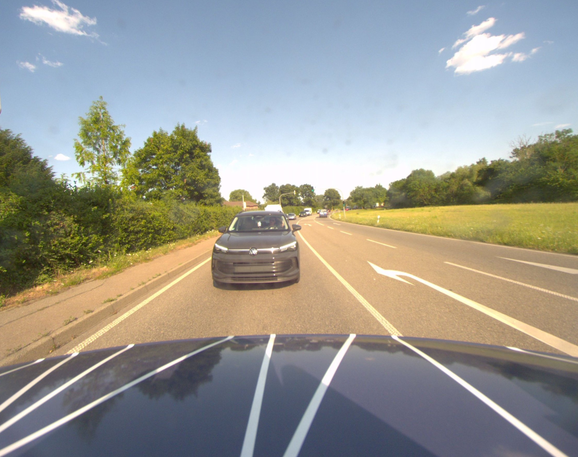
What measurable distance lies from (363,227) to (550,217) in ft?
40.0

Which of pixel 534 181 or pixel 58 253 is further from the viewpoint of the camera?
pixel 534 181

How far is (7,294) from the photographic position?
4.31 meters

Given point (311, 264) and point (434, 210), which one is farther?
point (434, 210)

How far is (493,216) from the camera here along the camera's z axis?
67.5 feet

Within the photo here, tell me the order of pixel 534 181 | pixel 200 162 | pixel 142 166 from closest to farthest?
pixel 200 162, pixel 142 166, pixel 534 181

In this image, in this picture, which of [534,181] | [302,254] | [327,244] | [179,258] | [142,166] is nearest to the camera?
[179,258]

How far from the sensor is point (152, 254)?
27.4 ft

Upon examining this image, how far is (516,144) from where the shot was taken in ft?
236

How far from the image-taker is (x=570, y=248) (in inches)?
313

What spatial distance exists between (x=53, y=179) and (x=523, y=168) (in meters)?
83.4

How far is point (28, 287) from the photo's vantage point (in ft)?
15.1

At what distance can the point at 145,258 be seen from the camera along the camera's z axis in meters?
7.72

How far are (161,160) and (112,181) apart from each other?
7.35 meters

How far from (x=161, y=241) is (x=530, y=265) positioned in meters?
12.8

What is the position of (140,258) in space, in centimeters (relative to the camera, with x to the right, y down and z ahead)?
(-512, 102, 782)

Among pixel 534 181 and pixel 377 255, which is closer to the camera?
pixel 377 255

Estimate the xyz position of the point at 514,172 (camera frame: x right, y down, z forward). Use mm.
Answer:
(47907, -12009, 53576)

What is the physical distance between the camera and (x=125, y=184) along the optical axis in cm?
1239

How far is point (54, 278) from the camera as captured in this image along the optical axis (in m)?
5.03

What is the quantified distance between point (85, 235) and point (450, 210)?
116ft

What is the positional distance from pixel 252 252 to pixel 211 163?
2053cm

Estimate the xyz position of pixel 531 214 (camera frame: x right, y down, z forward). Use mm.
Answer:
(18932, -1168, 20000)
